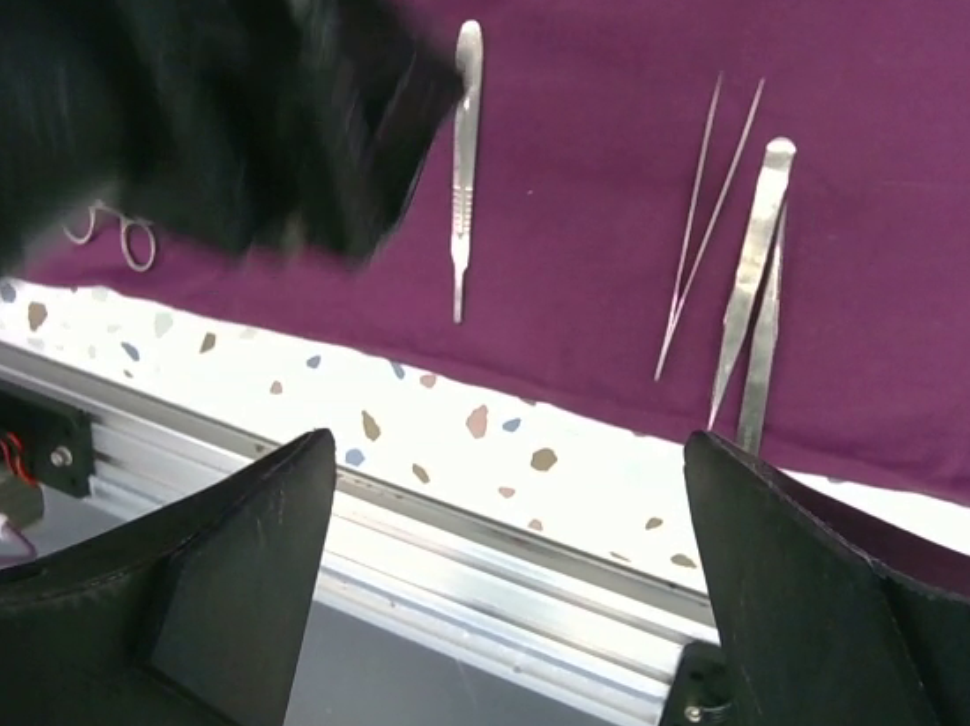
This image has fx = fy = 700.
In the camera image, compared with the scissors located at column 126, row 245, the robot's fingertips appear lower.
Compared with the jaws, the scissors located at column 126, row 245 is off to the left.
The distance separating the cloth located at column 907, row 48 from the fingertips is 21.4 centimetres.
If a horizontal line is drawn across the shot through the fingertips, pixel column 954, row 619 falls below it.
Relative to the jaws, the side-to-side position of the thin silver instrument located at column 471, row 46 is 1.8 centimetres left.
